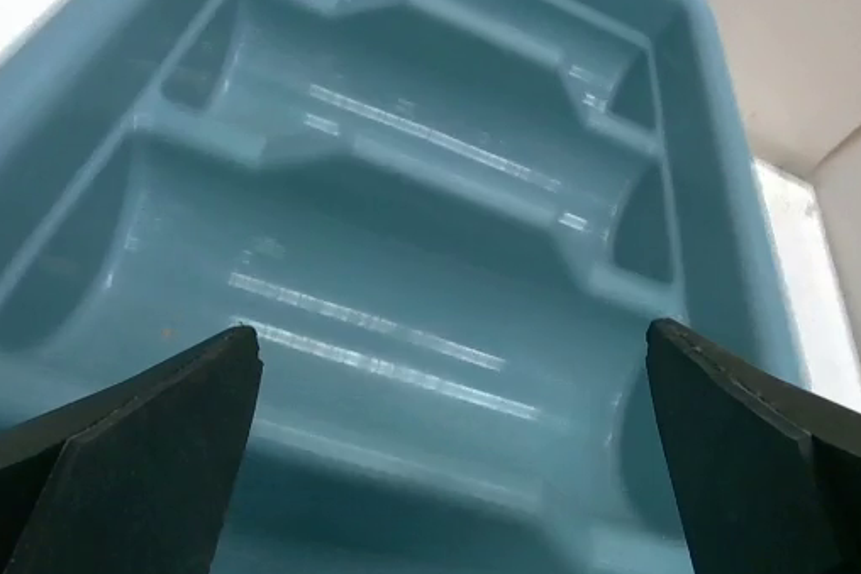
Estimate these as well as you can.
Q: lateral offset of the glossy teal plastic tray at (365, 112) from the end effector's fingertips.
left: 2.1 in

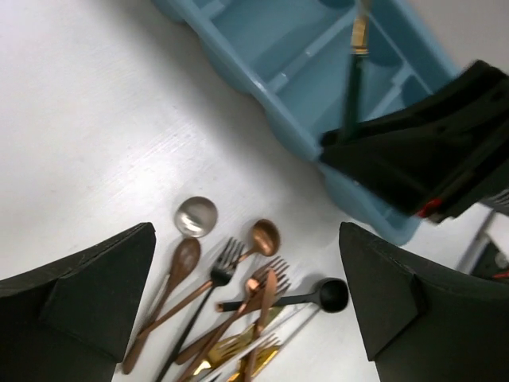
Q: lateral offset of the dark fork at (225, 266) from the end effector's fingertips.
left: 1.2 in

